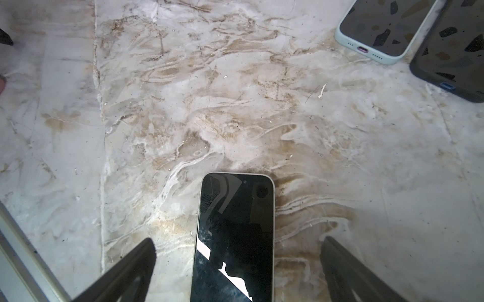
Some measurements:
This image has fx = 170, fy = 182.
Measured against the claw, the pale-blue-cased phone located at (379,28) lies right.
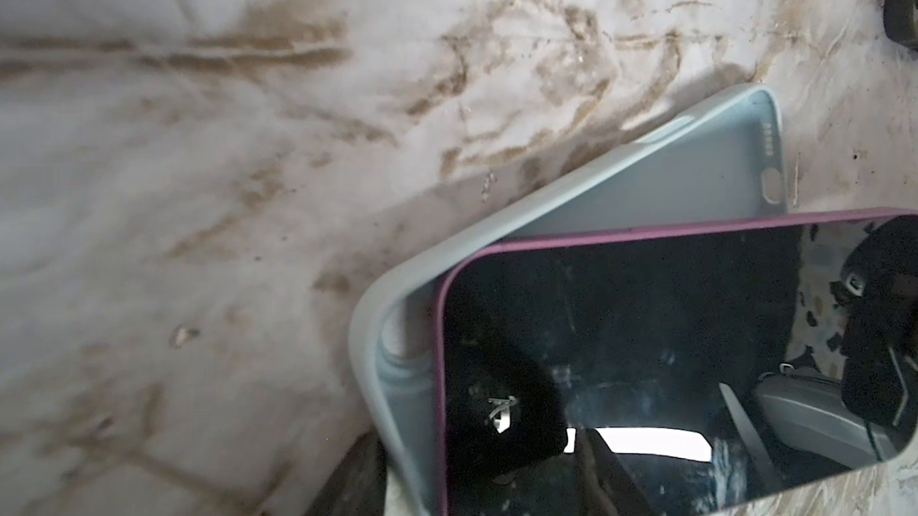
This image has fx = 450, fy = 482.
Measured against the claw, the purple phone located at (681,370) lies right.
